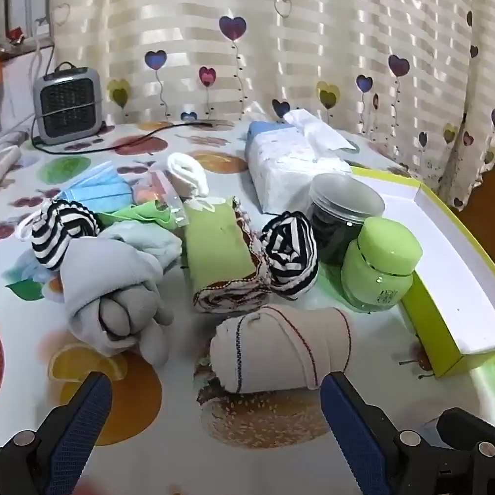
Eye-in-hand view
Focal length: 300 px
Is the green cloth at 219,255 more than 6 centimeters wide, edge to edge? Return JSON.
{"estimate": false}
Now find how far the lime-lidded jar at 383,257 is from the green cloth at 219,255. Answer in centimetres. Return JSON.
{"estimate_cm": 11.4}
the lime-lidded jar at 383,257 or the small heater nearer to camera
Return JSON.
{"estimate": "lime-lidded jar"}
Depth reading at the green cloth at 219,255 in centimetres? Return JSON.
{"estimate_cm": 20.4}
